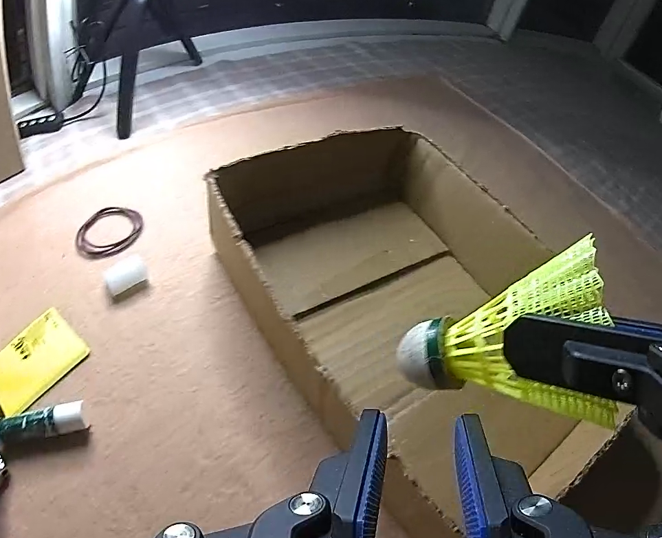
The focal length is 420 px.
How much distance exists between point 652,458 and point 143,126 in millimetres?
555

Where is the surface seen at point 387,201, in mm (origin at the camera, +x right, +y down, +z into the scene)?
(46, -56, 348)

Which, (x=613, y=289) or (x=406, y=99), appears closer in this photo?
(x=613, y=289)

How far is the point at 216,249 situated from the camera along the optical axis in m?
0.300

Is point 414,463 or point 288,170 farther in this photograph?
point 288,170

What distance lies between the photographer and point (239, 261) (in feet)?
0.774

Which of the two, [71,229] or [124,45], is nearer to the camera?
[71,229]

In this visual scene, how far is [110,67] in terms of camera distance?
0.475 meters

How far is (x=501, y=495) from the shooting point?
0.075 m

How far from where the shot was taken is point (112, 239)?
0.296 metres

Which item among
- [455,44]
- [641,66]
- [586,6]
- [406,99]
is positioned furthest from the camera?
[641,66]

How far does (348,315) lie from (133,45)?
0.349 meters

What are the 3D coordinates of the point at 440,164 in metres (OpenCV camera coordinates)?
(0.081, -0.081, 0.310)

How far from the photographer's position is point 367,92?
49.8 cm

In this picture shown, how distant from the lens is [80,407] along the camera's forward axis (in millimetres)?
201

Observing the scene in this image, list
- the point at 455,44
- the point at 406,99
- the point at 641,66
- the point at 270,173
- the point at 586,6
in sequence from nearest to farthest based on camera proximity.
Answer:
the point at 270,173, the point at 406,99, the point at 455,44, the point at 586,6, the point at 641,66

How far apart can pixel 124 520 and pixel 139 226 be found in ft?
0.682

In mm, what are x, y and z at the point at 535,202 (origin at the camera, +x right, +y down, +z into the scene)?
(211, -74, 402)

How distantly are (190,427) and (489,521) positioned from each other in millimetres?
189

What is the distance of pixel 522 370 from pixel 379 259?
201 mm

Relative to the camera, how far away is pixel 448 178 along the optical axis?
1.010ft

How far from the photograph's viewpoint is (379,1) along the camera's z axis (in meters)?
0.655

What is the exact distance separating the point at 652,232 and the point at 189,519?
57.4 centimetres
